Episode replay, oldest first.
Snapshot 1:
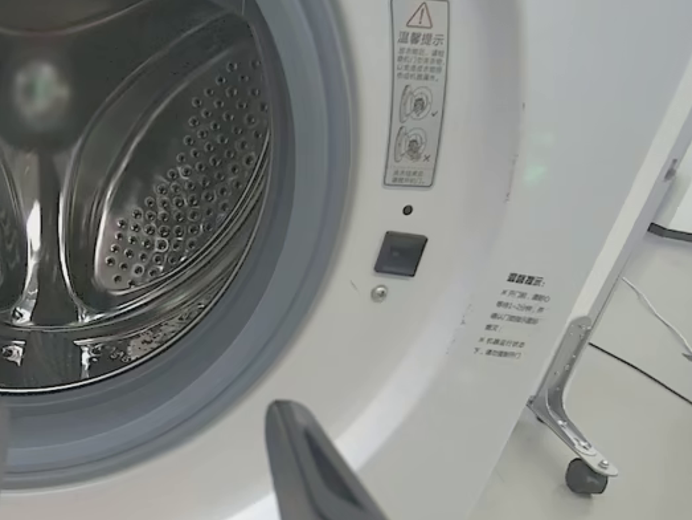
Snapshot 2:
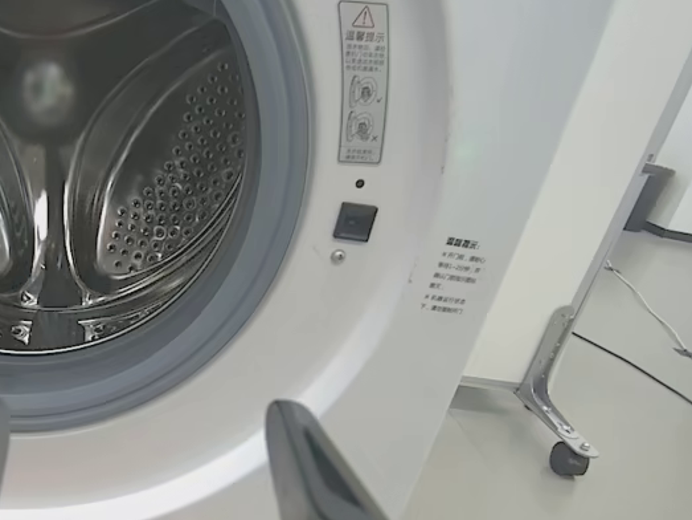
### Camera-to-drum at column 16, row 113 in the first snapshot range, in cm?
54.5 cm

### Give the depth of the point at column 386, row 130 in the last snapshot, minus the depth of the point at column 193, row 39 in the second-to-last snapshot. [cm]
-20.4 cm

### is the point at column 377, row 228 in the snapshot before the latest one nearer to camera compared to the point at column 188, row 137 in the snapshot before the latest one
Yep

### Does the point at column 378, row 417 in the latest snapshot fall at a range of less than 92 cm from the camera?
Yep

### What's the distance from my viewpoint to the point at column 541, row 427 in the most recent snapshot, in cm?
129.3 cm

